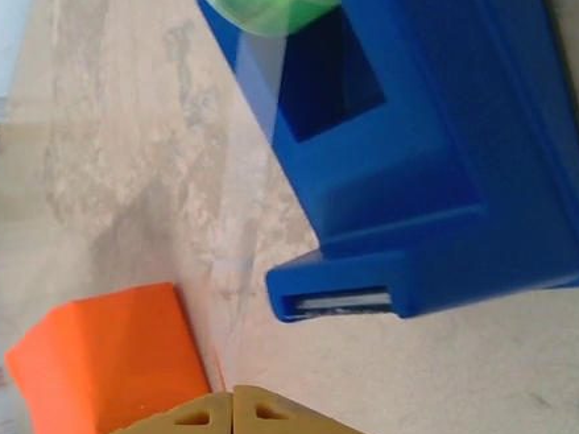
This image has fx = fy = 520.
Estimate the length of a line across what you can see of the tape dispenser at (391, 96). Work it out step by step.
Physical size ≈ 7.2 cm
Opposite edges: (263, 129), (560, 53)
Apparent size = √((560 − 263)² + (129 − 53)²) = 307 px
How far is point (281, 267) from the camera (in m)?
0.12
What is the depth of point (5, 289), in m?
0.73
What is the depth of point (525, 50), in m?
0.11
